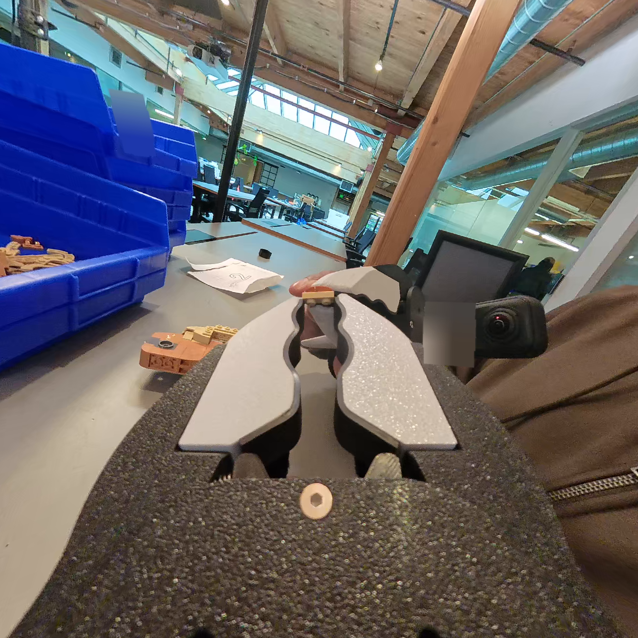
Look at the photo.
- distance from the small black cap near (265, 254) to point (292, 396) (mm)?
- About 1106mm.
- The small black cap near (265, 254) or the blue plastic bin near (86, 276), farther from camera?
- I'd go with the small black cap.
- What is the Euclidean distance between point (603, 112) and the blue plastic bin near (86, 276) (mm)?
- Best guess: 3381mm.
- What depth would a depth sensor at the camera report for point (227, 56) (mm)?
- It's about 4659mm away.
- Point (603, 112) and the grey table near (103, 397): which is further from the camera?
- Point (603, 112).
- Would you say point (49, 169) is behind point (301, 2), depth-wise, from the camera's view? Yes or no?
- No.
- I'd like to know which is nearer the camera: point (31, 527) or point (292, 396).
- Point (292, 396), it seems.
